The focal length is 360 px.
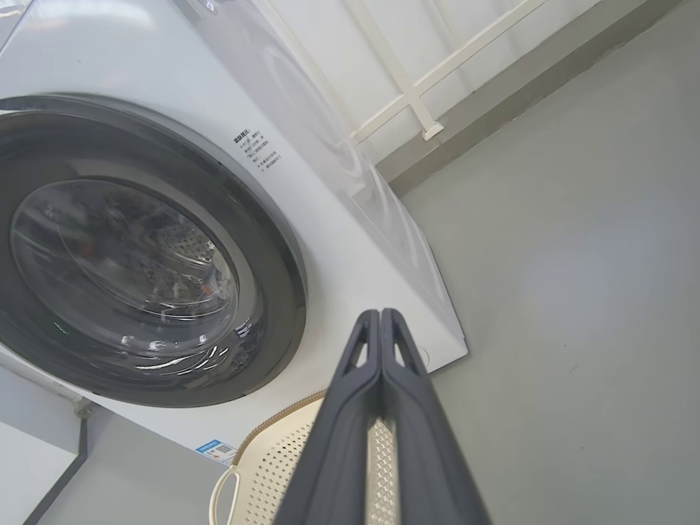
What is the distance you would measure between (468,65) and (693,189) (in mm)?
609

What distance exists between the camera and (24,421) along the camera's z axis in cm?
127.2

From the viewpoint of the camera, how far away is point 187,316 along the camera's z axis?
54.9 cm

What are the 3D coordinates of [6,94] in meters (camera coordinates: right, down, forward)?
(-0.330, -0.161, 0.340)

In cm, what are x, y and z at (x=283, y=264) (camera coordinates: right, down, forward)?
(-7.5, 0.2, 40.9)

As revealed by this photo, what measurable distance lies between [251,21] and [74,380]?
575 mm

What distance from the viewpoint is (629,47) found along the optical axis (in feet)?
2.657

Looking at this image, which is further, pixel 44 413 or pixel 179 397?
pixel 44 413

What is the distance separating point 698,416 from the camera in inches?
13.03

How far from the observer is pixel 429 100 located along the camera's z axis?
938 millimetres

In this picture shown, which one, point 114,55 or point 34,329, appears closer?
point 114,55

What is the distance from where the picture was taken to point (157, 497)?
2.894 feet

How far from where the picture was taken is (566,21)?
0.854m

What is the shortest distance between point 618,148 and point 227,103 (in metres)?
0.692

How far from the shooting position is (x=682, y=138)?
0.556m

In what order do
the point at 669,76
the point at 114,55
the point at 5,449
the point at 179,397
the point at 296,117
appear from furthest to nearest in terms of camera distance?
1. the point at 5,449
2. the point at 669,76
3. the point at 179,397
4. the point at 296,117
5. the point at 114,55

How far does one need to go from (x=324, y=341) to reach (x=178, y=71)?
0.376 m
